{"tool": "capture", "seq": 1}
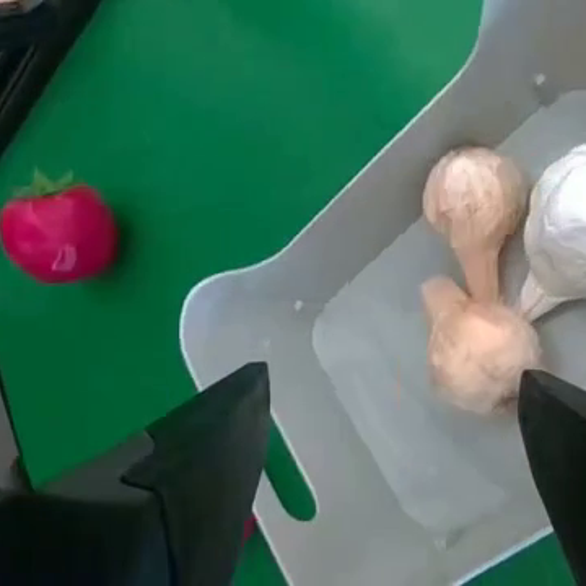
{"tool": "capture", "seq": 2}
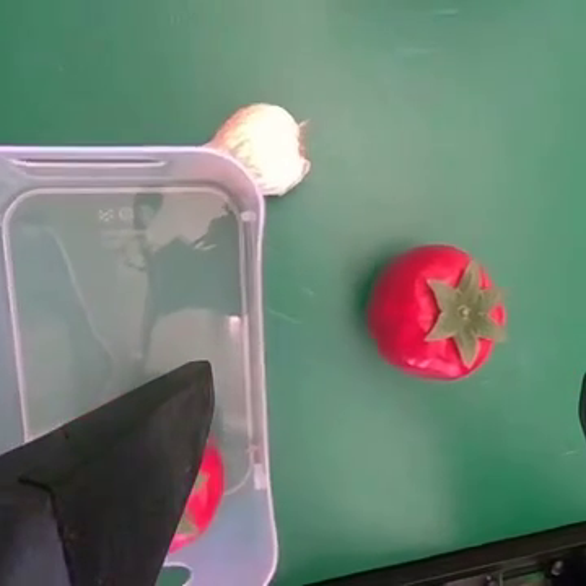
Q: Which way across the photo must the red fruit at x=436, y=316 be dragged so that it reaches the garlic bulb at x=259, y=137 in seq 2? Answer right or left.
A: left
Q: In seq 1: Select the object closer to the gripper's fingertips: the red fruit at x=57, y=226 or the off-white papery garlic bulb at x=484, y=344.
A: the off-white papery garlic bulb
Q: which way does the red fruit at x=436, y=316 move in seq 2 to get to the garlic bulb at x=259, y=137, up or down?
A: up
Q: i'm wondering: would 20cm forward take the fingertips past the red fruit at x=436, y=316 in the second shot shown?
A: yes
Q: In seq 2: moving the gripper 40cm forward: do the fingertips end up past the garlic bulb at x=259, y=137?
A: yes
